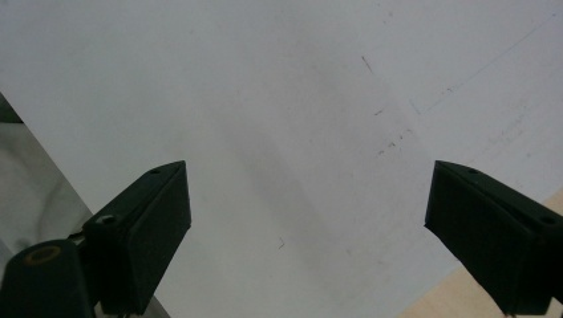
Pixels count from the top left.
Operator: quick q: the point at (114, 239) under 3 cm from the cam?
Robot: Nope
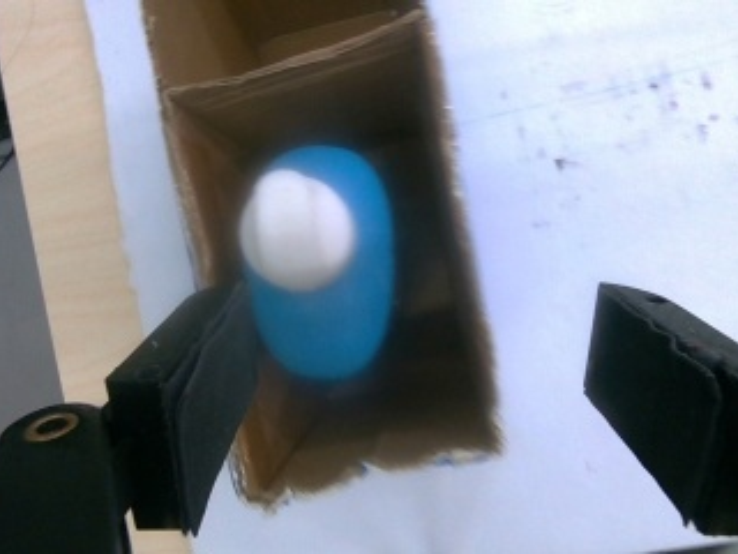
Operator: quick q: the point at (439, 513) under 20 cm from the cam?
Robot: Nope
